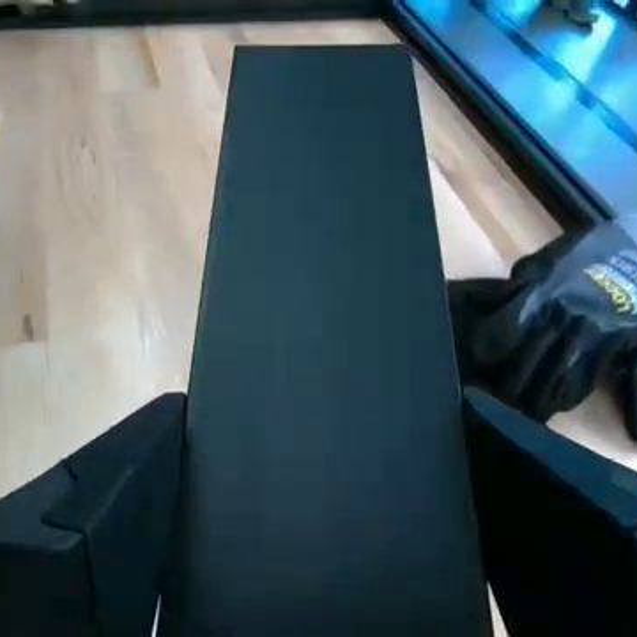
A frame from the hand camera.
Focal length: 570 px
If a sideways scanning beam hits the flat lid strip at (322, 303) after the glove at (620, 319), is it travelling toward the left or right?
left
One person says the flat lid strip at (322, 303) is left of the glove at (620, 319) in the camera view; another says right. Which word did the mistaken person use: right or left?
right
